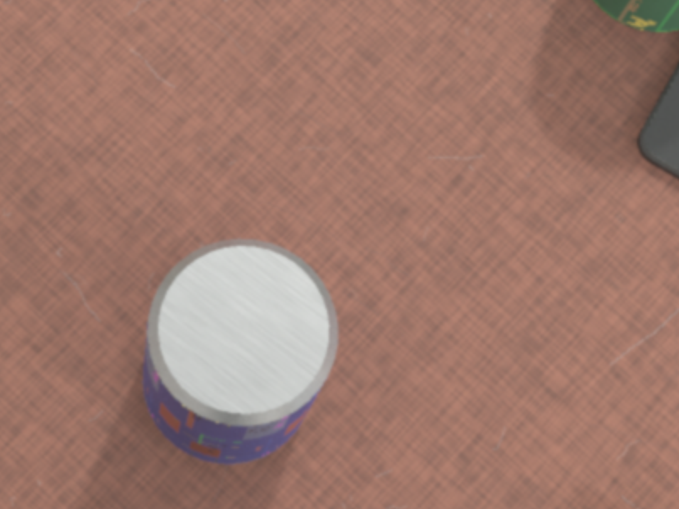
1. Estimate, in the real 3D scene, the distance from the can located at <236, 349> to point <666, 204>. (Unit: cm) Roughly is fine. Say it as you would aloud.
twenty-five centimetres
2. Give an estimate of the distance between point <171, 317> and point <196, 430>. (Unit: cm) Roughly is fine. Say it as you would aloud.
six centimetres
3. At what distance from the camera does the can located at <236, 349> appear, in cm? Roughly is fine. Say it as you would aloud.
seventy-nine centimetres
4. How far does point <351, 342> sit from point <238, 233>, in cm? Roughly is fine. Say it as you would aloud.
seven centimetres
